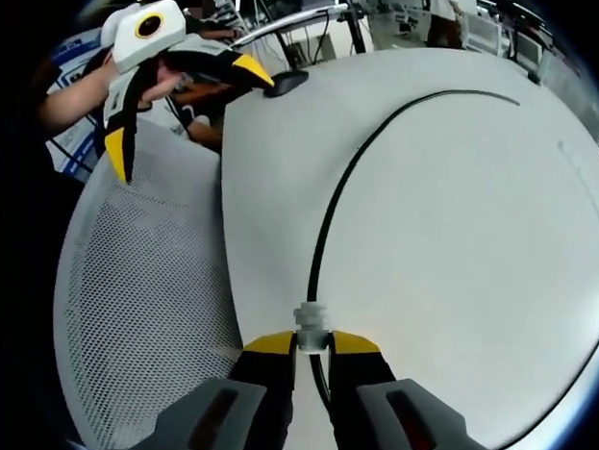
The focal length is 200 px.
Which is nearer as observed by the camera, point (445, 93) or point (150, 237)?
point (150, 237)

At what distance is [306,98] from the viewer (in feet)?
0.959

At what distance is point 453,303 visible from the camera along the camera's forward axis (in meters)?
0.109

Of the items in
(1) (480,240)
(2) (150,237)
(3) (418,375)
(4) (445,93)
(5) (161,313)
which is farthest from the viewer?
(4) (445,93)

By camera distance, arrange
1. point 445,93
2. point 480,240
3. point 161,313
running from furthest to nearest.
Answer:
point 445,93 → point 161,313 → point 480,240

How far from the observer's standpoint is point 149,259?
0.167 m

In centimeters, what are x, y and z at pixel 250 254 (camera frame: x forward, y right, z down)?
(18.7, -4.6, 2.7)

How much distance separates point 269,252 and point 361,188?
10.1 cm

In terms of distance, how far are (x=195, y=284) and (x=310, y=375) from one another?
14.5cm

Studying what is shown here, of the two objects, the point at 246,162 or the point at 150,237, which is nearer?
the point at 150,237

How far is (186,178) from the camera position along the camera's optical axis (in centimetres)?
23.9

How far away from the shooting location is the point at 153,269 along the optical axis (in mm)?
166

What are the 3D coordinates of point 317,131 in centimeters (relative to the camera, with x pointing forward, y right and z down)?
(23.8, 2.2, -11.9)

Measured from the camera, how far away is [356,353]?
77 millimetres

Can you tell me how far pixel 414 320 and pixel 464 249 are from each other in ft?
0.231

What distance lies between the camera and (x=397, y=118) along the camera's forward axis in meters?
0.208

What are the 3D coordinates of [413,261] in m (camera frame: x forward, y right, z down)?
(0.135, 0.086, 0.027)

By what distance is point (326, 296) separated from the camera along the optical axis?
14.6cm

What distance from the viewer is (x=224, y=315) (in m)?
0.183

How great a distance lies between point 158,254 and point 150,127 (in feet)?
0.606

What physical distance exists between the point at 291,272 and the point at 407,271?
92 mm

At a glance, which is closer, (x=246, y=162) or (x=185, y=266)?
(x=185, y=266)

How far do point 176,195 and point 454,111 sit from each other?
1.275 ft
